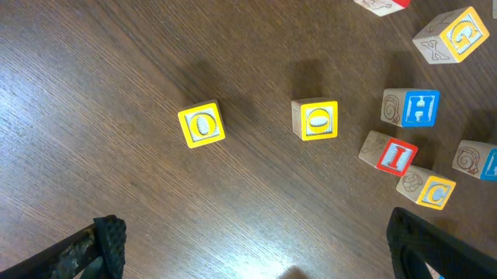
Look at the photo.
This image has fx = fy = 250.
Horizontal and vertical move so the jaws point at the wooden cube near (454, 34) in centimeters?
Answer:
16.2 centimetres to the right, 6.1 centimetres up
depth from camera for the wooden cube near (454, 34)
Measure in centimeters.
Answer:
19.5 centimetres
